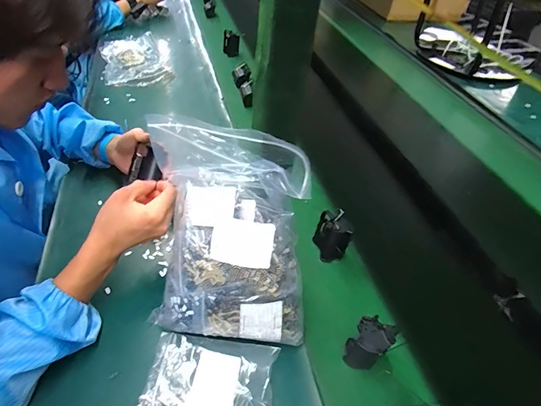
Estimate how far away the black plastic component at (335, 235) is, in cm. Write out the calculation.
Endpoints: (342, 209), (323, 262)
Physical span ≈ 8.8 cm
Span in pixels = √((342 - 323)² + (262 - 209)²) = 56 px
Focal length ≈ 360 px
Distance = focal length · physical span / span in pixels = 360 · 8.8 / 56 = 56.6 cm
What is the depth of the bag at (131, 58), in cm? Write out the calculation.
Endpoints: (98, 49), (170, 49)
Physical span ≈ 21.8 cm
Span in pixels = 170 - 98 = 72 px
Distance = focal length · physical span / span in pixels = 360 · 21.8 / 72 = 109.0 cm
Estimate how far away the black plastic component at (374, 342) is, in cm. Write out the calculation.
Endpoints: (377, 315), (345, 364)
Physical span ≈ 7.0 cm
Span in pixels = √((377 - 345)² + (364 - 315)²) = 59 px
Distance = focal length · physical span / span in pixels = 360 · 7.0 / 59 = 42.7 cm
